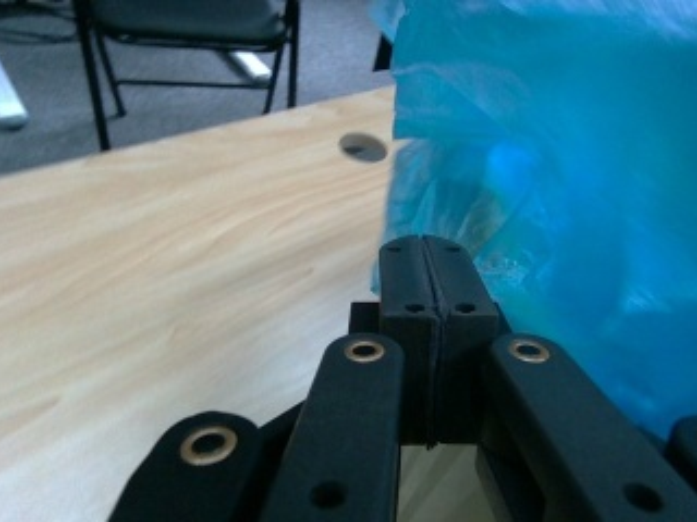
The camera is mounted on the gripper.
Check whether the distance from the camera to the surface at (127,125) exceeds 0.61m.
yes

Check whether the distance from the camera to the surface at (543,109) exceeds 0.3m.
no

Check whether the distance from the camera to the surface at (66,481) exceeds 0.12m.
yes

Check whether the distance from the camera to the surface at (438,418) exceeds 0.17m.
no

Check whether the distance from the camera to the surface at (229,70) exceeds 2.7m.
no

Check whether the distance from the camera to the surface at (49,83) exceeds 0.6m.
yes

